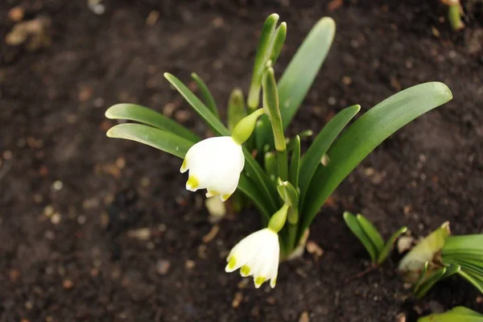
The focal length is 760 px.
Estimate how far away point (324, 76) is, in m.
0.445
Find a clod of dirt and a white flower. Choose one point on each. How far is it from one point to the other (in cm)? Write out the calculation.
Clod of dirt: pixel (30, 34), depth ≈ 49.9 cm
White flower: pixel (214, 166), depth ≈ 28.8 cm
Offset in the image plane ≈ 15.3 cm
Depth offset = 49.9 - 28.8 = 21.1 cm
Total distance = √(offset in the image plane² + depth offset²) = √(15.3² + 21.1²) = 26.1 cm
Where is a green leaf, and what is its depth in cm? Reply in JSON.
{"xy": [179, 152], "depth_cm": 31.8}
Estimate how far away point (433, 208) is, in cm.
39.0
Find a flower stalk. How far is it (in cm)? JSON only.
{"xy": [275, 120], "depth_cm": 29.8}
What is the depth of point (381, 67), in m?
0.437
